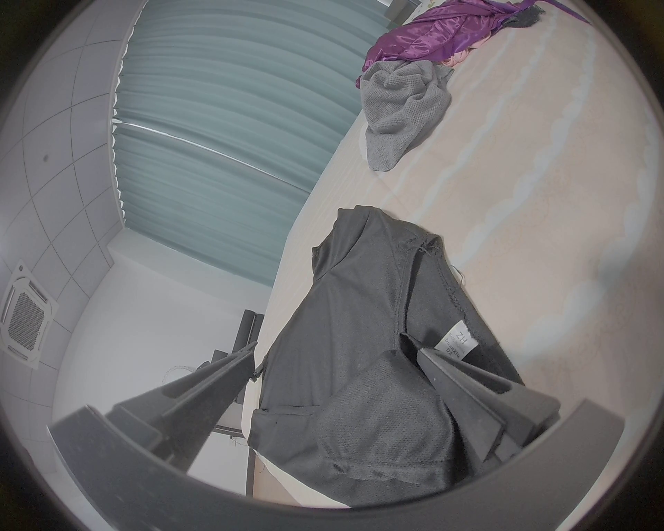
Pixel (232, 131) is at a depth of 116.5 cm.
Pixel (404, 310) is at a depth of 13.9 cm.
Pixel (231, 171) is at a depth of 143.2 cm.
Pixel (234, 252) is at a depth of 220.3 cm.
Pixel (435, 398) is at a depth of 8.2 cm.
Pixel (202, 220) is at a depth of 181.0 cm.
